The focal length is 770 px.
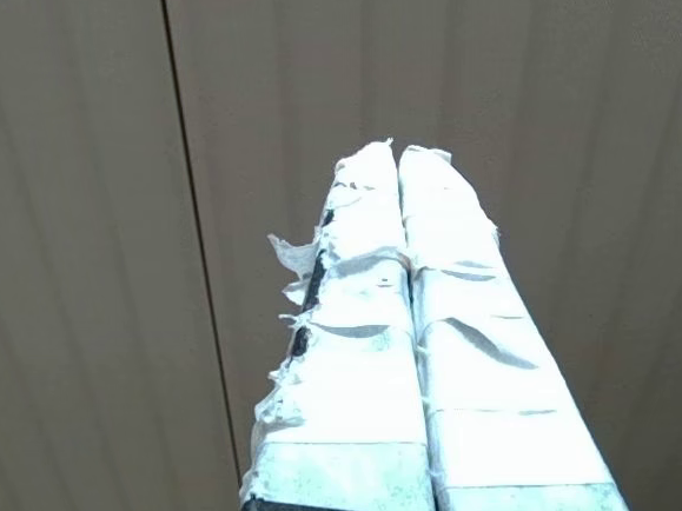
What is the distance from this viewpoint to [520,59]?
0.416 metres

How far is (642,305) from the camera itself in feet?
1.818

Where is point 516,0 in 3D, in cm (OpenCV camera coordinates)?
(9.1, -13.3, 39.3)

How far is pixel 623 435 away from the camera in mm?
656

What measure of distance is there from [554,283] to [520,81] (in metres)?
0.163

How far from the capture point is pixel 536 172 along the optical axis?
1.535 ft

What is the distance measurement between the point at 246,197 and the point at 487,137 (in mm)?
147

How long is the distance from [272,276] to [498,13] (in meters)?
0.219

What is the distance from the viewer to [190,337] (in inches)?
21.08

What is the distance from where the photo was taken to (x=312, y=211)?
1.555 ft

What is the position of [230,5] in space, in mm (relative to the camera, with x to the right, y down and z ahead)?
(-56, -126, 381)

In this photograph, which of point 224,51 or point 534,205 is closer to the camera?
point 224,51

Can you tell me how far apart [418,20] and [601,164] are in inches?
6.06

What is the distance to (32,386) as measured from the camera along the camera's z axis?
0.560 metres

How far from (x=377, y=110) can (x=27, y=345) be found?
295 millimetres

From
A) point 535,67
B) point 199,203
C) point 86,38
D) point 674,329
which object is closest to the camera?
point 86,38

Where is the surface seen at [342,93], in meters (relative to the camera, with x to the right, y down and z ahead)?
(0.000, -0.089, 0.420)

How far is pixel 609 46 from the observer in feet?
1.363

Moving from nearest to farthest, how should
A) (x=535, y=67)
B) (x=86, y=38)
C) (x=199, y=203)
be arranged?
1. (x=86, y=38)
2. (x=535, y=67)
3. (x=199, y=203)

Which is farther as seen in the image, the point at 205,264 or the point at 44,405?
the point at 44,405

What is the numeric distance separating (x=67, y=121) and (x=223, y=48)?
98 millimetres

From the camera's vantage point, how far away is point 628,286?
540 mm

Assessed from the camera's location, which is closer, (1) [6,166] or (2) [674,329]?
(1) [6,166]
